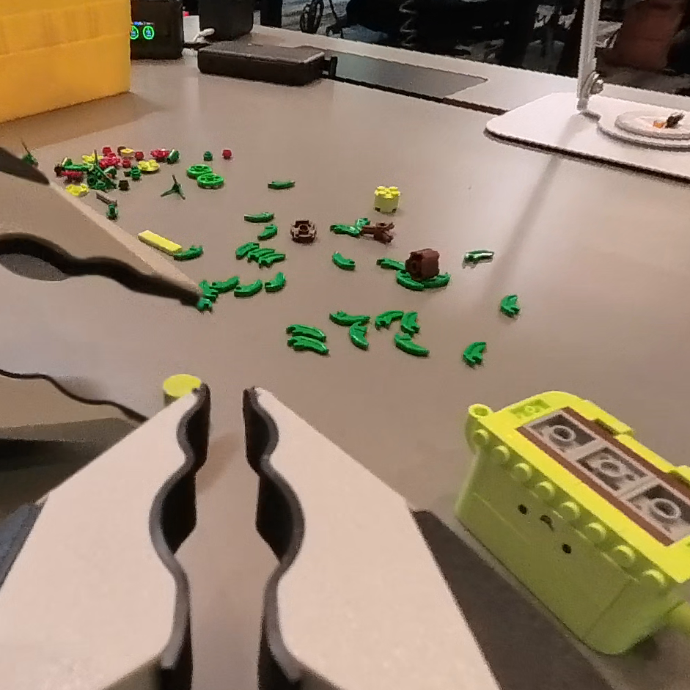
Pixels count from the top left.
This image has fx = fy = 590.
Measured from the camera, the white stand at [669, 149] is 54.0 cm away.
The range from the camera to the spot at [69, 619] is 6.4 cm.
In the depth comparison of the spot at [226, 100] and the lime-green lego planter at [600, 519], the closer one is the lime-green lego planter at [600, 519].
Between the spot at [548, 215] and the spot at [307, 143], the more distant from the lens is the spot at [307, 143].
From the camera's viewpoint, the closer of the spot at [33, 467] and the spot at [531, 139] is the spot at [33, 467].
